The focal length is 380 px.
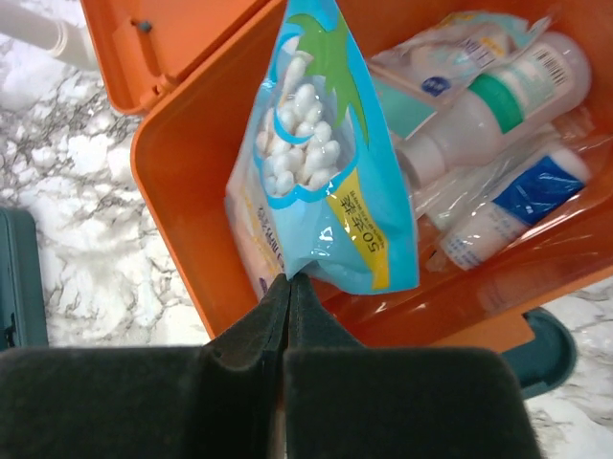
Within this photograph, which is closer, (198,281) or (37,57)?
(198,281)

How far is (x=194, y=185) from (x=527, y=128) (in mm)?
181

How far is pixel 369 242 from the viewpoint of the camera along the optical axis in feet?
0.401

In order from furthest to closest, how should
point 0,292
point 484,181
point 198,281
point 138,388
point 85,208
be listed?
1. point 0,292
2. point 85,208
3. point 484,181
4. point 198,281
5. point 138,388

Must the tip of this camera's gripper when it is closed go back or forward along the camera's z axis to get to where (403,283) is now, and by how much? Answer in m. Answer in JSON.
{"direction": "back", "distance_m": 0.026}

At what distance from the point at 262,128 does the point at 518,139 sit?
140mm

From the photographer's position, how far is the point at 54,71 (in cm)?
39.0

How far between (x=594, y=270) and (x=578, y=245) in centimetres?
11.4

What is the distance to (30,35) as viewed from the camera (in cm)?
29.6

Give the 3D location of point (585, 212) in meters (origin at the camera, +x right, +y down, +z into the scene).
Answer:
(0.161, -0.011, 0.216)

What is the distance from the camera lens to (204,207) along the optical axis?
0.215m

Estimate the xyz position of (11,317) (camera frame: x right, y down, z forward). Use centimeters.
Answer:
(-33.9, 9.9, 42.3)

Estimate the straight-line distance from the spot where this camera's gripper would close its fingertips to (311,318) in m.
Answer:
0.055

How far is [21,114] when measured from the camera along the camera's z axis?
41.2 centimetres

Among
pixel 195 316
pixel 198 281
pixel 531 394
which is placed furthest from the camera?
pixel 195 316

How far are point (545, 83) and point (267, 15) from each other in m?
0.138

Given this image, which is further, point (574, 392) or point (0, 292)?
point (0, 292)

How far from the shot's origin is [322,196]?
0.413ft

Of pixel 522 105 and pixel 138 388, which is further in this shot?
pixel 522 105

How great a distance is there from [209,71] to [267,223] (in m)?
0.084

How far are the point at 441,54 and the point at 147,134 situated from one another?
6.12 inches

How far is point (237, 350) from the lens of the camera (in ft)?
0.248

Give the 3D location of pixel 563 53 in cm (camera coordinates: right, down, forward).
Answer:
(12.6, -8.8, 18.3)

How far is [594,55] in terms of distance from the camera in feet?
0.593

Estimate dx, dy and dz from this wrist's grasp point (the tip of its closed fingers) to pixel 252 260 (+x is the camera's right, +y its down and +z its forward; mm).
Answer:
(-22, -5, 35)

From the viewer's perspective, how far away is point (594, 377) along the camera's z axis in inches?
8.82

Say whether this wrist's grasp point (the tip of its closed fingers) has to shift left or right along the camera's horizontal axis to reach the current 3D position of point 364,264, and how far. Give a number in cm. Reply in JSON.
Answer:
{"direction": "right", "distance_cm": 2.4}
